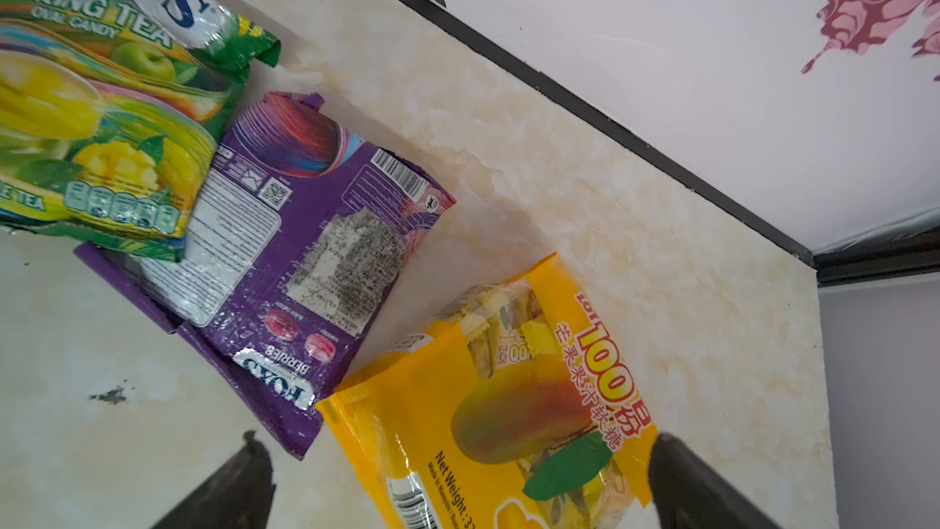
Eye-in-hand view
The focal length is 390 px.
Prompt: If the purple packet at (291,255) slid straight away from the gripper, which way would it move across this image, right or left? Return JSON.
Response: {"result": "left"}

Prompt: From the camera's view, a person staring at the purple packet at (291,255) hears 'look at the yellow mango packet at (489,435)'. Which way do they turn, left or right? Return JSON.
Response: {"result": "right"}

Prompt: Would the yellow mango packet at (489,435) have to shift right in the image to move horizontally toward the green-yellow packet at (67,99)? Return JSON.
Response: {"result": "no"}

